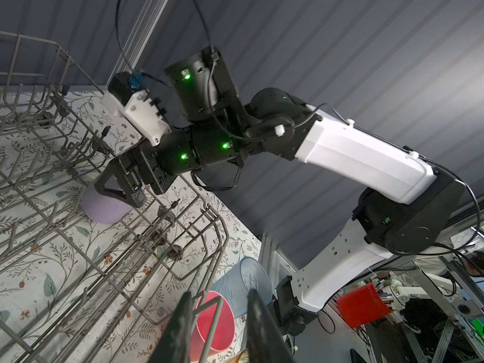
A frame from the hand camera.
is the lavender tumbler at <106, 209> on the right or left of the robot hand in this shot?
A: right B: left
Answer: B
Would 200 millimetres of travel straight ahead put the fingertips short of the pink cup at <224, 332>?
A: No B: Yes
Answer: A
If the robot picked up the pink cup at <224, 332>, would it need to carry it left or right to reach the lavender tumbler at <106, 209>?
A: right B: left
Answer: B
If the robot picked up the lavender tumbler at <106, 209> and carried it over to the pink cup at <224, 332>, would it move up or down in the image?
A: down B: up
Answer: A
